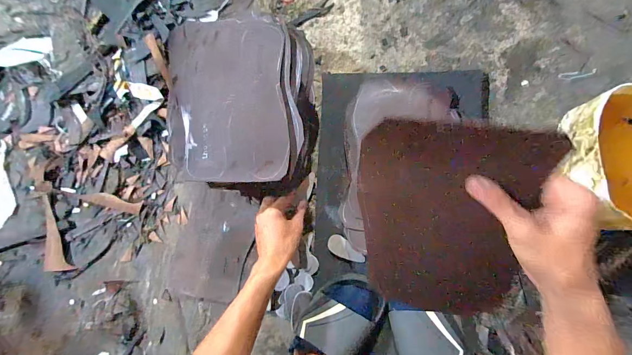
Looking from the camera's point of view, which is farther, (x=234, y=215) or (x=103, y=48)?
(x=103, y=48)

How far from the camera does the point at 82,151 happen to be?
702 millimetres

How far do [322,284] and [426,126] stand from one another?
0.34m

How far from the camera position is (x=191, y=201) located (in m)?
0.63

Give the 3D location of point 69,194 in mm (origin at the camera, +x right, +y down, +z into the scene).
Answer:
(-579, 40, 711)

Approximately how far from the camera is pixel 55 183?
27.97 inches

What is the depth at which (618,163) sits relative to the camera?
431 millimetres

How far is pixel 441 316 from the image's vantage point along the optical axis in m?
0.48

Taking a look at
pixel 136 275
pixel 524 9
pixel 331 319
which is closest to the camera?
pixel 331 319

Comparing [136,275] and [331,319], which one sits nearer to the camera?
[331,319]

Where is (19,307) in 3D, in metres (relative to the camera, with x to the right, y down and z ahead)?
(-0.698, 0.306, 0.711)

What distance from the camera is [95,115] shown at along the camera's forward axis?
2.327ft

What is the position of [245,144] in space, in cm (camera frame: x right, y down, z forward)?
(-11.3, -5.3, 48.4)

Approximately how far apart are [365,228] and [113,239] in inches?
22.51

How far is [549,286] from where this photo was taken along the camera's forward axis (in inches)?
10.48

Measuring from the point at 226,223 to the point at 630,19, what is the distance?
2.670ft

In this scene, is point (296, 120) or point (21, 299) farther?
point (21, 299)

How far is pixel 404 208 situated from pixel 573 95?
352mm

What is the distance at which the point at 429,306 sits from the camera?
489 millimetres

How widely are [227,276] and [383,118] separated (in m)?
0.42

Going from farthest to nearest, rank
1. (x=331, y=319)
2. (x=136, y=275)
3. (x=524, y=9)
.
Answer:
(x=136, y=275), (x=524, y=9), (x=331, y=319)

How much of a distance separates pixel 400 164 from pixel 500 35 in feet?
1.02

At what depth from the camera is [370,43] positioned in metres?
0.61
